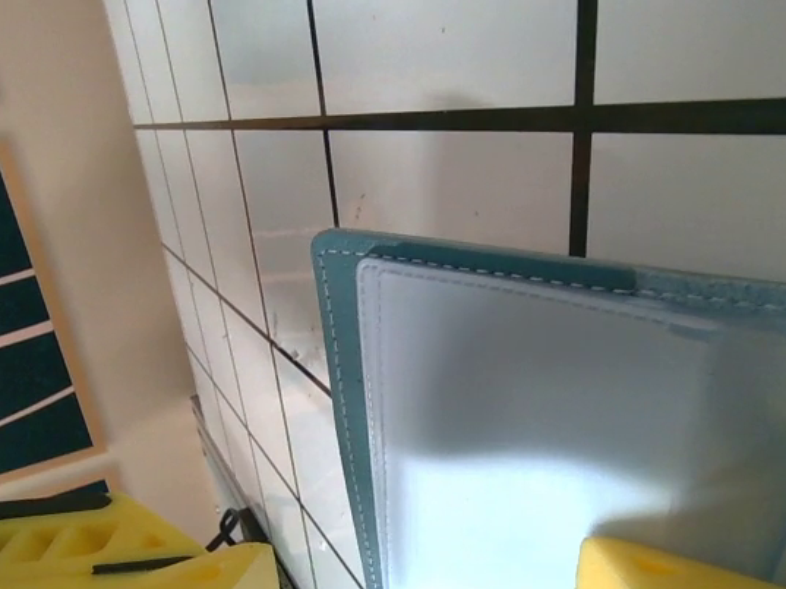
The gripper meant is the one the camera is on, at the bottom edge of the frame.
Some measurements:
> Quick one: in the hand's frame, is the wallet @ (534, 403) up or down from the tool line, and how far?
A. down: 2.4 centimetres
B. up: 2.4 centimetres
B
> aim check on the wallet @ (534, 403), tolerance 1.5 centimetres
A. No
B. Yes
A
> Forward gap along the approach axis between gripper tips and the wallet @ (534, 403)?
1.2 centimetres
